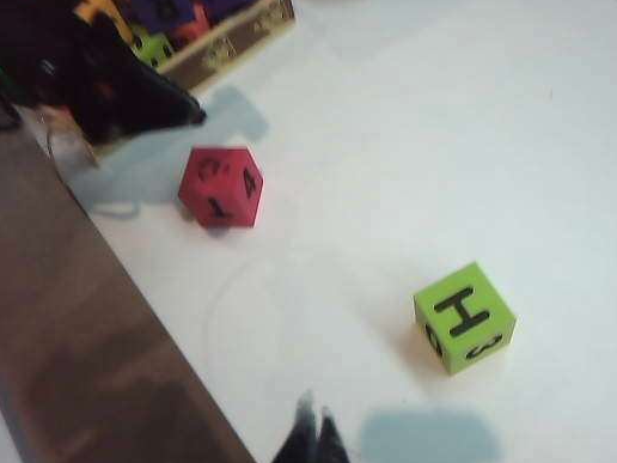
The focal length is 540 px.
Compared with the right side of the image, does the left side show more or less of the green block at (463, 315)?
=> less
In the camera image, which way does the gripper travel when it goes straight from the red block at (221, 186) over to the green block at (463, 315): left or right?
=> right
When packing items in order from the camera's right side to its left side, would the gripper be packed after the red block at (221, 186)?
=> no
